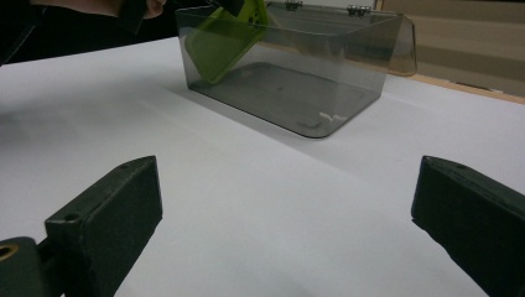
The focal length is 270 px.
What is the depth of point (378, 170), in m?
0.225
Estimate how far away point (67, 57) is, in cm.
51.3
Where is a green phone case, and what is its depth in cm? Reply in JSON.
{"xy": [224, 36], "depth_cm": 28.0}
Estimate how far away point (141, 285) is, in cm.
14.3
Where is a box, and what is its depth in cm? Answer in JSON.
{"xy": [289, 61], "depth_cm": 24.1}
